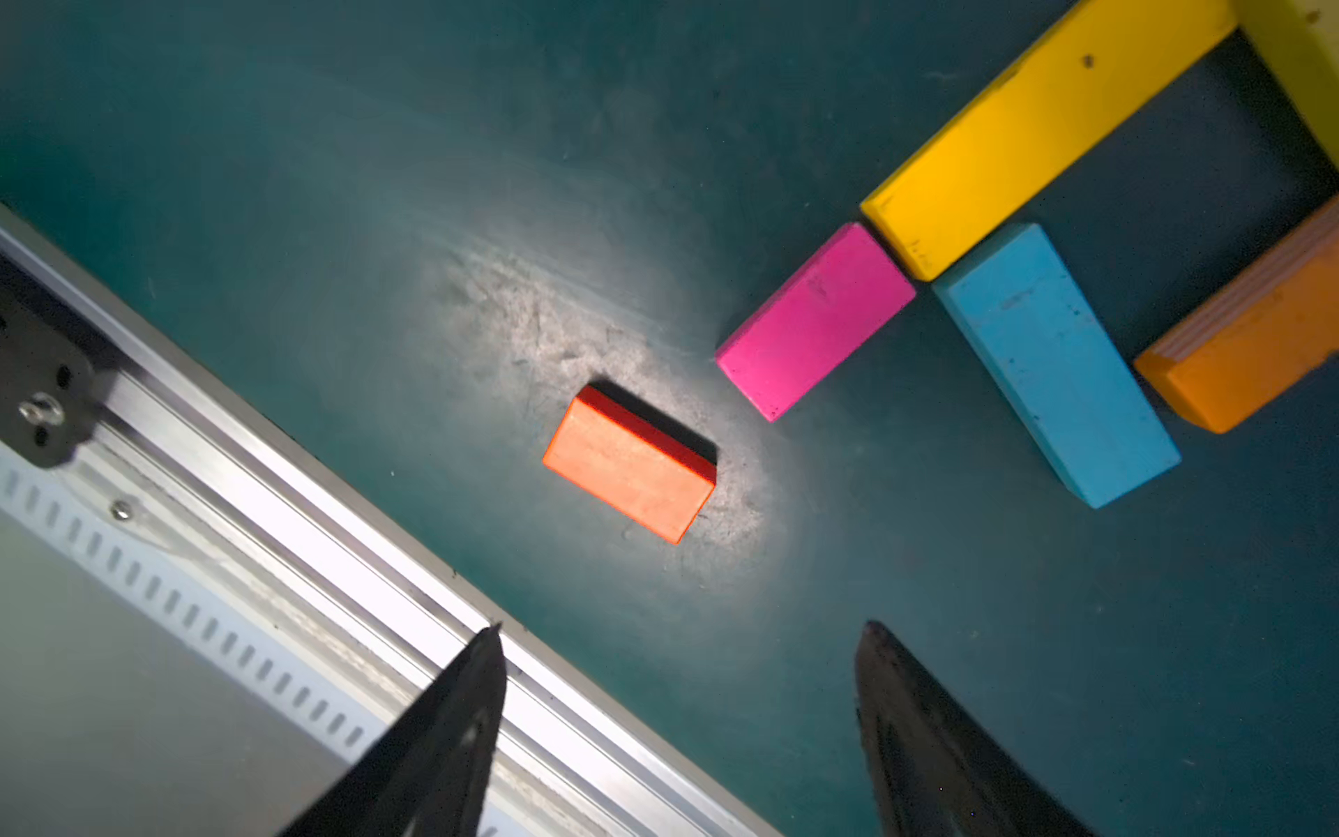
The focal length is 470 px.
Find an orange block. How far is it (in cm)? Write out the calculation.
Location: (607, 448)
Opposite edges: (561, 422), (700, 508)
Size in the image = sqrt((700 - 561)^2 + (508 - 422)^2) = 163 px
Real size ≈ 5.9 cm
Depth = focal length * real size / size in the image = 470 * 5.9 / 163 = 17.0 cm
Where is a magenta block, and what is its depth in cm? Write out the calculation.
Location: (844, 294)
Opposite edges: (781, 287), (846, 356)
Size in the image = sqrt((846 - 781)^2 + (356 - 287)^2) = 95 px
Real size ≈ 3.1 cm
Depth = focal length * real size / size in the image = 470 * 3.1 / 95 = 15.3 cm
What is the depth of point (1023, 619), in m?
0.19
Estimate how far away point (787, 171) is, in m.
0.15
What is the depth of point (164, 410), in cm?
21.0
